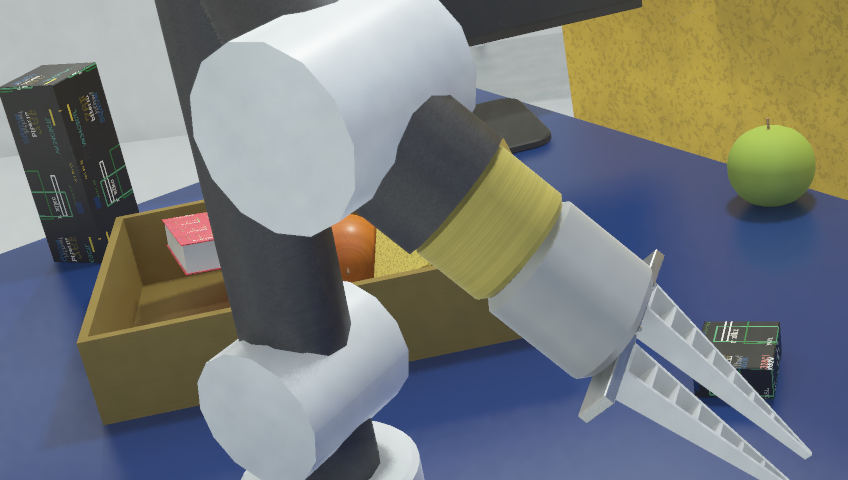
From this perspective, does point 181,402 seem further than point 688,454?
Yes

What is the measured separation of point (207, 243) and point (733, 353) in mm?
417

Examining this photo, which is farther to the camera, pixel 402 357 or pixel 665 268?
pixel 665 268

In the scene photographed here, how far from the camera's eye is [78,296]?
124.2 centimetres

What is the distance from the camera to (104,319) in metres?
1.045

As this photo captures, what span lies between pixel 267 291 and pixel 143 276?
525 millimetres

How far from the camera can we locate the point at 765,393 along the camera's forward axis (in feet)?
2.855

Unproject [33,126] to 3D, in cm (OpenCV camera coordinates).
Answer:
(-39.0, -11.3, 126.1)

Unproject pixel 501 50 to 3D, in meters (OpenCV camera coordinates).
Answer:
(0.183, -0.448, 2.984)

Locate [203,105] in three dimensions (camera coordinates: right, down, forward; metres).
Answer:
(-0.099, -0.060, 0.564)

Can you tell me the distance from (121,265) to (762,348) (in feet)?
1.907

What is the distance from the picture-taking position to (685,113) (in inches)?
61.36

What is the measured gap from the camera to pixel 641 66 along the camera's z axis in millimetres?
1600

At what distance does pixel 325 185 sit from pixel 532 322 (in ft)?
0.376

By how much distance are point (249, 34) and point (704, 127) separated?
1.078 metres

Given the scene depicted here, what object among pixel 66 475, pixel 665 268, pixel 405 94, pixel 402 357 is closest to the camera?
pixel 405 94

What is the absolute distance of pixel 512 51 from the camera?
2960mm

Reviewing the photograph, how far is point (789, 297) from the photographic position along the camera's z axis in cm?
99.5

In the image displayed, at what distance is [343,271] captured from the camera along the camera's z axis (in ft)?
3.599

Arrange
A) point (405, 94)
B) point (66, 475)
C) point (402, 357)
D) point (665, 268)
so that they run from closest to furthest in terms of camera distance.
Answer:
point (405, 94) → point (402, 357) → point (66, 475) → point (665, 268)

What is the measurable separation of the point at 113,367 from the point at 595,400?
52.6cm

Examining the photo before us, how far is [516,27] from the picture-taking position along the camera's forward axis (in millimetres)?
1420
